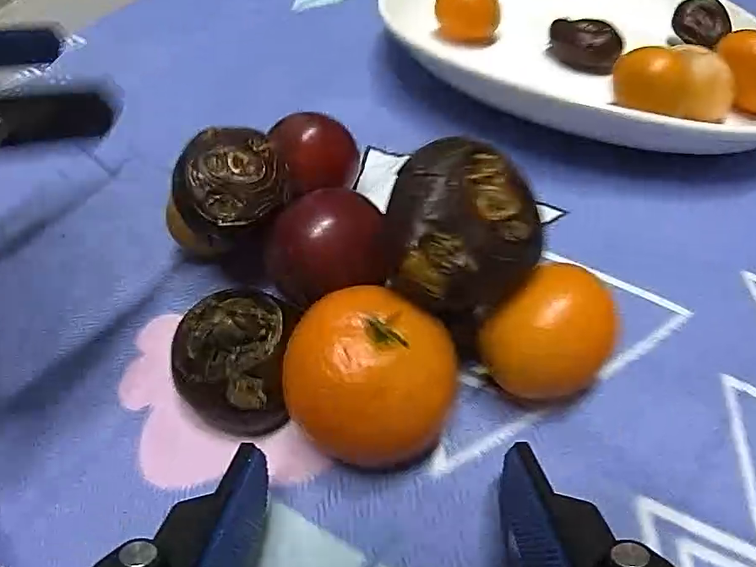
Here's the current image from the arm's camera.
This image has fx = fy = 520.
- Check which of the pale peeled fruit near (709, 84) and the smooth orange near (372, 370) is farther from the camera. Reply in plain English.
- Looking at the pale peeled fruit near (709, 84) and the smooth orange near (372, 370), the one further back is the pale peeled fruit.
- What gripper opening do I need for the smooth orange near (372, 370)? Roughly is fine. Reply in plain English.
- Edge to edge, the smooth orange near (372, 370) spans 41 millimetres.
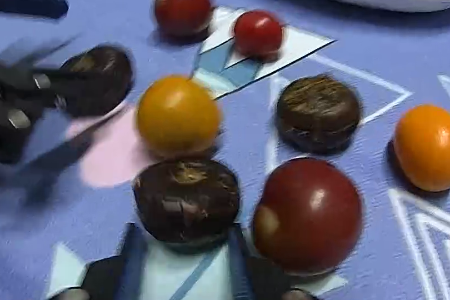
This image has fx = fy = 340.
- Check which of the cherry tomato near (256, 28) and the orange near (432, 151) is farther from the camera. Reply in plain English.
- Looking at the cherry tomato near (256, 28) and the orange near (432, 151), the one further back is the cherry tomato.
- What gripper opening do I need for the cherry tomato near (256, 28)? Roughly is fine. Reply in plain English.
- Edge to edge, the cherry tomato near (256, 28) spans 28 millimetres.
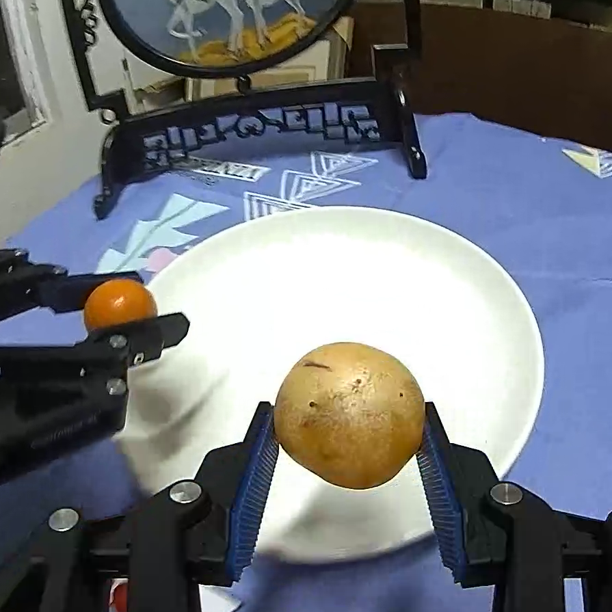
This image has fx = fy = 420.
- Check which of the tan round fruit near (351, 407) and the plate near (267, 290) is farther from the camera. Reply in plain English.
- Looking at the tan round fruit near (351, 407) and the plate near (267, 290), the one further back is the plate.
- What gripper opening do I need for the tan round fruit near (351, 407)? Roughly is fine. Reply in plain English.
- Edge to edge, the tan round fruit near (351, 407) spans 39 millimetres.
